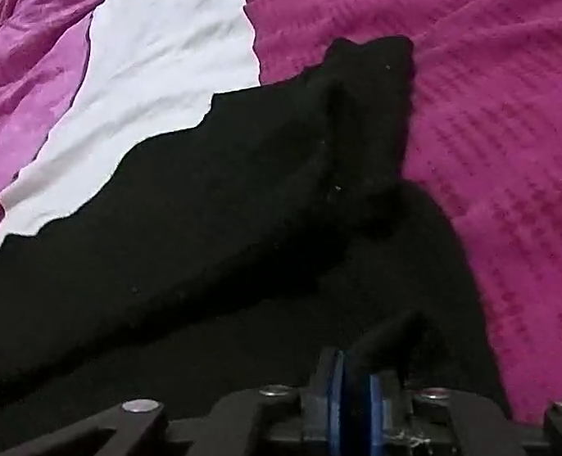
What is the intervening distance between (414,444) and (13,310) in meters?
0.306

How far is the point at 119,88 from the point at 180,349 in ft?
1.628

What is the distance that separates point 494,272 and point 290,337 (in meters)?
0.066

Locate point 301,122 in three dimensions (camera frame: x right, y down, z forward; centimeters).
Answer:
(0.9, -4.5, 25.9)

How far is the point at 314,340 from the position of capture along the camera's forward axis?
184 millimetres

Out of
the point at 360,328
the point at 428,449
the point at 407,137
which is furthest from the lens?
the point at 407,137

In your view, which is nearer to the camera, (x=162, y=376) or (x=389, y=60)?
(x=162, y=376)

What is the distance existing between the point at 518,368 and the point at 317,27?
13.91 inches

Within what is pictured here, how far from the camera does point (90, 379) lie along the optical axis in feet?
0.763

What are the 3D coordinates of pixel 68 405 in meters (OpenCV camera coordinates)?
(-0.085, 0.069, 0.224)

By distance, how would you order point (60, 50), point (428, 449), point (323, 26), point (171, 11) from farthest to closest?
point (60, 50) → point (171, 11) → point (323, 26) → point (428, 449)

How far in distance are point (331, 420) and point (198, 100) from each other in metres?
0.414

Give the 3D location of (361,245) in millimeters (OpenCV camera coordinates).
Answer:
(27, 6, 204)

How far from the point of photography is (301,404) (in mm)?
101

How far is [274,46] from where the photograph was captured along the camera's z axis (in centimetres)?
46.7

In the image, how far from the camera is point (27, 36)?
1.023 metres

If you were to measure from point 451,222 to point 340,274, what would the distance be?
0.040 meters

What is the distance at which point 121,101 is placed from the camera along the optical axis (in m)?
0.584

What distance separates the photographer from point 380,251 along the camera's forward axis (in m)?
0.195

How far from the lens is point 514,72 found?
0.800ft

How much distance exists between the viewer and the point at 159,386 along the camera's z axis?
20.5cm

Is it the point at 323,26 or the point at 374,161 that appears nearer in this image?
the point at 374,161
